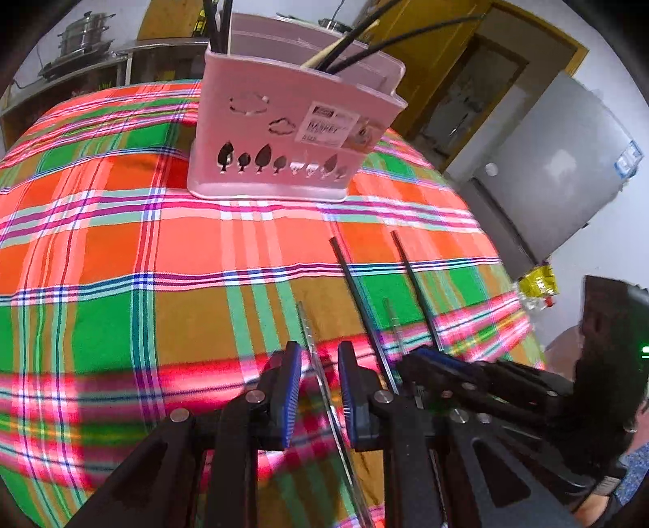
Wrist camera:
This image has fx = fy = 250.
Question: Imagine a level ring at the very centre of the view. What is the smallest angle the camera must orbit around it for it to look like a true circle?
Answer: 41 degrees

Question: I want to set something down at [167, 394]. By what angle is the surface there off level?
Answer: 0 degrees

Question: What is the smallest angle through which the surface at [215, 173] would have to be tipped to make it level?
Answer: 87 degrees

